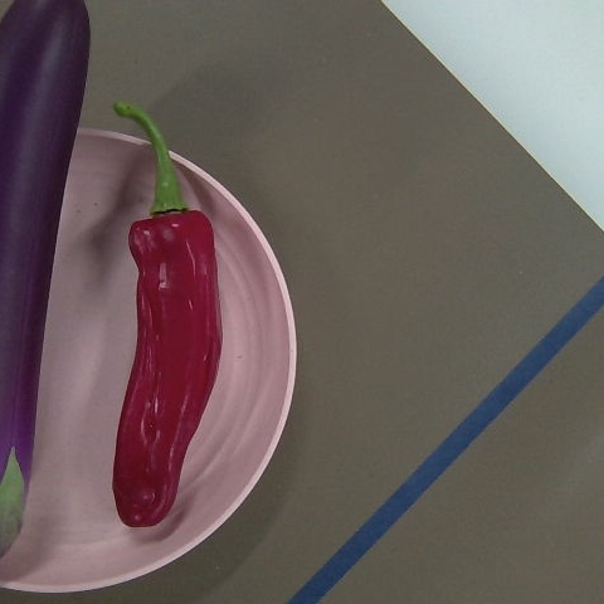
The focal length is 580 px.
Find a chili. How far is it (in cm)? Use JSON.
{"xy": [170, 366], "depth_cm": 24.2}
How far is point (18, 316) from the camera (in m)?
0.227
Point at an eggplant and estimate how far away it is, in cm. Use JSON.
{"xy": [5, 290], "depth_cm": 22.3}
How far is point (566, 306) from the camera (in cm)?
29.5
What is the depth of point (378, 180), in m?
0.295
